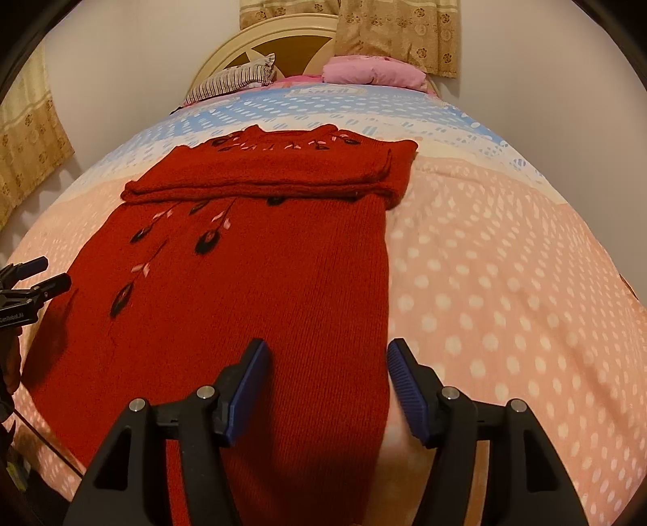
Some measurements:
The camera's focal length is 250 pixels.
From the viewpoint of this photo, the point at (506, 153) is 14 in away.
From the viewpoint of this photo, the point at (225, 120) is 21 in away.
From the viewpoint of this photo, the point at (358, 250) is 6 in away.
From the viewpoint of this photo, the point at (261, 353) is 4 in away.
